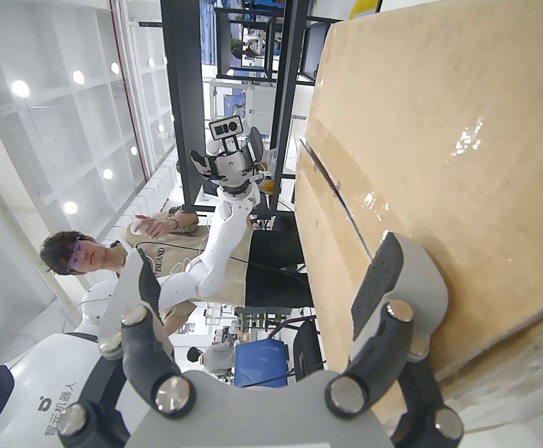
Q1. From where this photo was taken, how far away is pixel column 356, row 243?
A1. 14.9 cm.

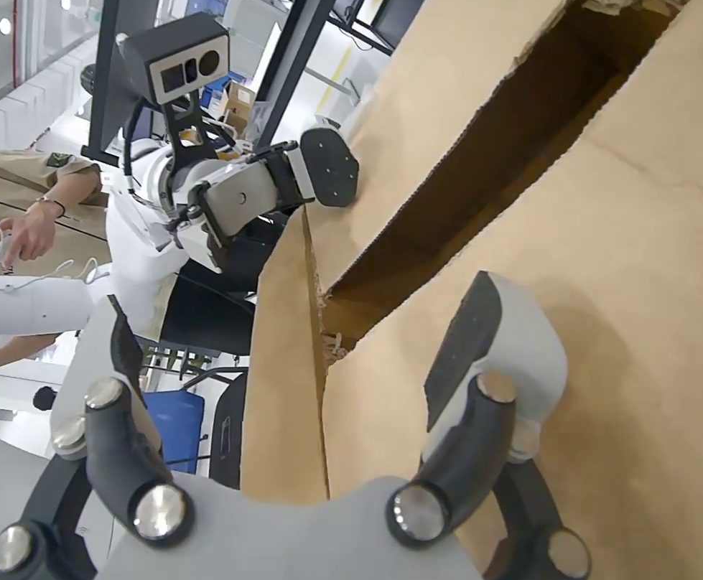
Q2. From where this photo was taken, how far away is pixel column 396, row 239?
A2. 23.7 cm.

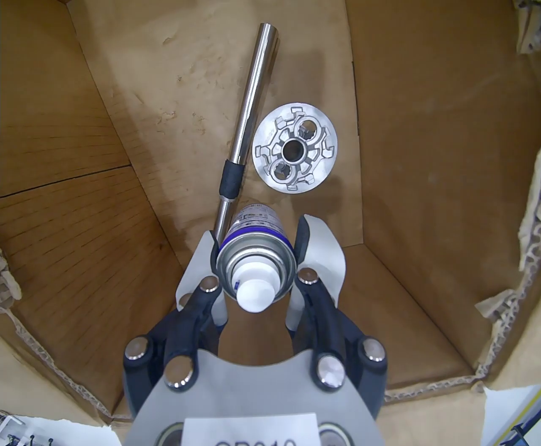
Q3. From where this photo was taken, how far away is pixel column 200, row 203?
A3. 21.6 cm.

